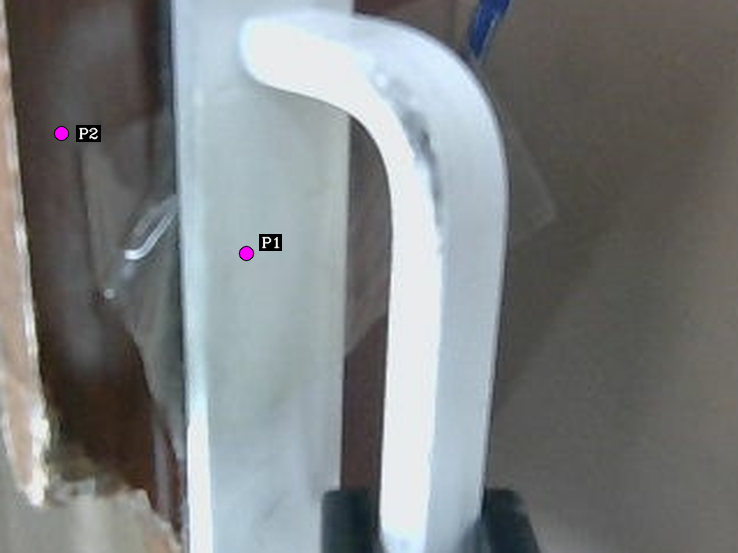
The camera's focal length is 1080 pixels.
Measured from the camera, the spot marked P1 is 13.2 centimeters away.
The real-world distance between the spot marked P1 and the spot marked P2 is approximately 2.8 centimeters.
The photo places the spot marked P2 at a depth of 11.5 centimeters.
